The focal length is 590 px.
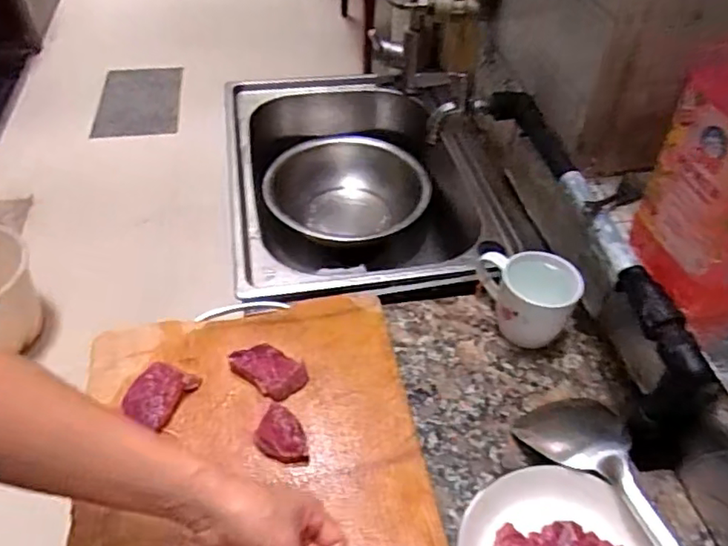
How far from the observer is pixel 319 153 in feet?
3.529

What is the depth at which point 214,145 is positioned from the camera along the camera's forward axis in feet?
6.506

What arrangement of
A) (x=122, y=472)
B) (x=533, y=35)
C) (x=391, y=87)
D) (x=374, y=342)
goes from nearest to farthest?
1. (x=122, y=472)
2. (x=374, y=342)
3. (x=533, y=35)
4. (x=391, y=87)

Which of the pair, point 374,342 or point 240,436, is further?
point 374,342

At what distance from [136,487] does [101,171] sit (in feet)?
5.848

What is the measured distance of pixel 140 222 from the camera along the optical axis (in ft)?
5.797

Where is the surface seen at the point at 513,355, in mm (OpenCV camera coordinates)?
(160, 88, 618)

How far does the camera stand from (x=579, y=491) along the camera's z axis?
1.611 feet

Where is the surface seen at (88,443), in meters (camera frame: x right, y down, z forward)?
(-0.173, 0.108, 0.377)

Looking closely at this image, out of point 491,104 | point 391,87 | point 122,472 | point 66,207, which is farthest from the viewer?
point 66,207

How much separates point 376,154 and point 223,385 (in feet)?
1.975

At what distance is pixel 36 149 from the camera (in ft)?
6.544

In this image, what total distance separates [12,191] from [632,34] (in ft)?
6.198

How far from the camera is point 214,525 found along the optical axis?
0.394 meters

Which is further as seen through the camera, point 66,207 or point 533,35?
point 66,207

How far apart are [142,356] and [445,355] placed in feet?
1.011

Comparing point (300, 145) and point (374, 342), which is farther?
point (300, 145)

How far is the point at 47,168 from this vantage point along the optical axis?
76.01 inches

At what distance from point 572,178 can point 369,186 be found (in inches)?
19.52

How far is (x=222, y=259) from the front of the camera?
1812 mm

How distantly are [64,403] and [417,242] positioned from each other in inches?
24.65

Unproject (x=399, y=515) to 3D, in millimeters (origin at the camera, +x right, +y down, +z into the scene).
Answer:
(30, 204, 490)

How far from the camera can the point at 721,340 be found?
499 mm
